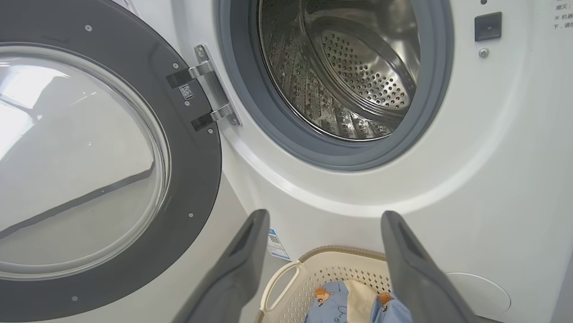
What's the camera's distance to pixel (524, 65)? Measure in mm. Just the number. 239
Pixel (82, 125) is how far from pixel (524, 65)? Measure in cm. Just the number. 51.6
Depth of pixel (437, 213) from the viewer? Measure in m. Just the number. 0.360
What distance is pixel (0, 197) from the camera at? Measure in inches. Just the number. 15.1
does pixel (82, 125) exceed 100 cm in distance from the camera no
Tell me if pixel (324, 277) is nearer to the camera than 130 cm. yes
